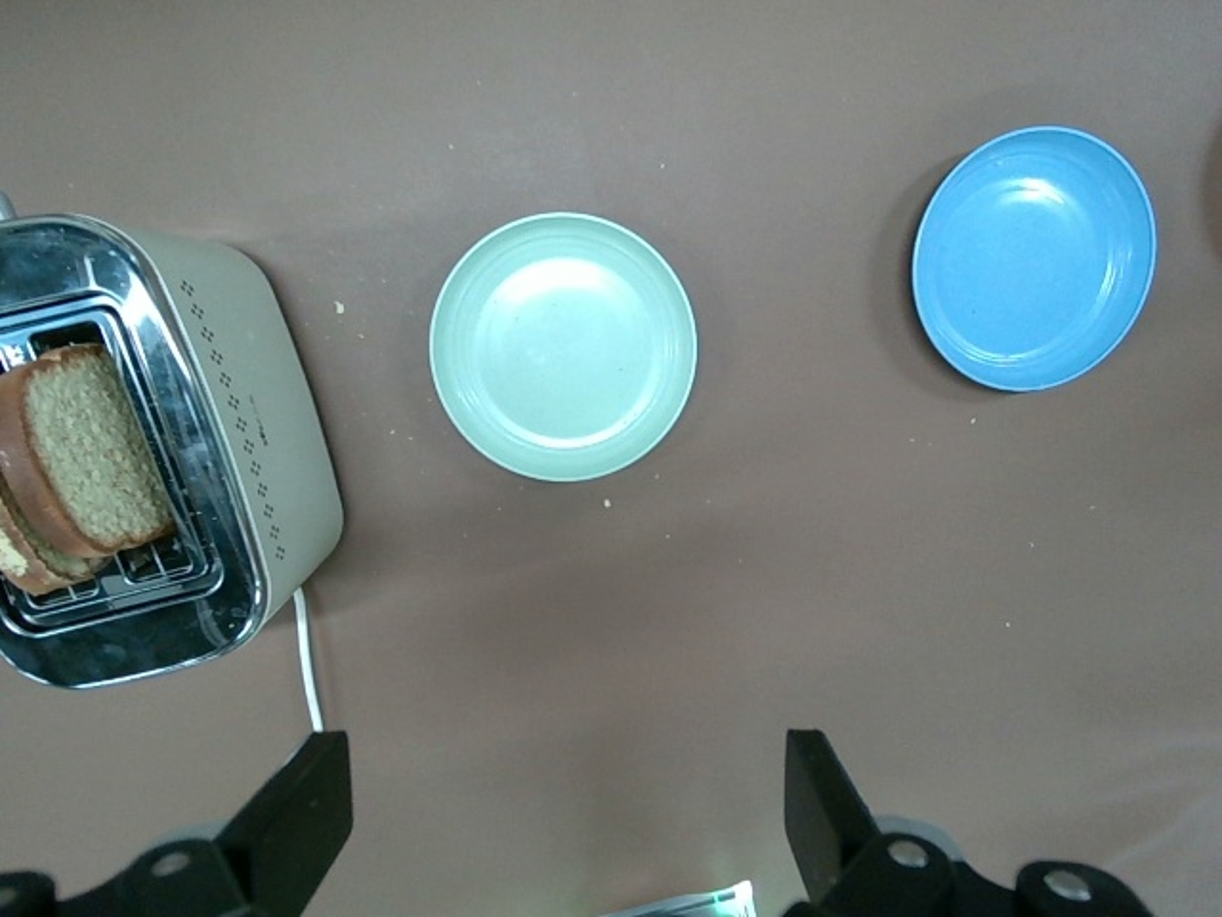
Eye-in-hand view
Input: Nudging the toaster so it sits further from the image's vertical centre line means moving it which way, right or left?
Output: Left.
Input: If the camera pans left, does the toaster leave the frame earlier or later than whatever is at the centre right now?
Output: Later.
